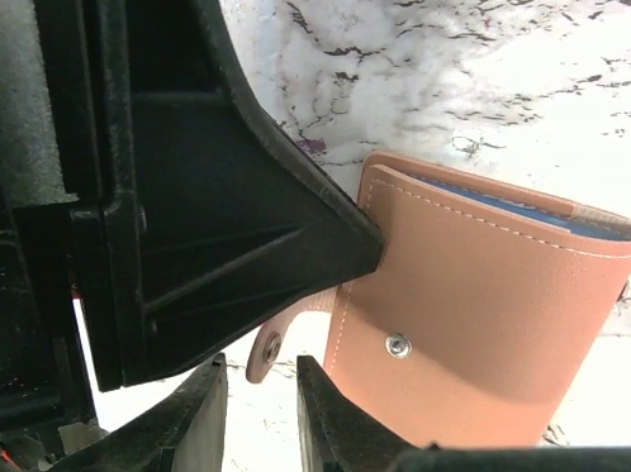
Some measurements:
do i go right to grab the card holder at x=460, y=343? yes
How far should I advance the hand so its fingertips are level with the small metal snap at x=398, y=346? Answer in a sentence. The small metal snap at x=398, y=346 is 1.1 centimeters ahead.
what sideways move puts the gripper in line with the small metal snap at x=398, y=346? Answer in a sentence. It comes to 4.4 centimeters to the right.
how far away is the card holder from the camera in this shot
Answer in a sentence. The depth is 14.4 centimeters.
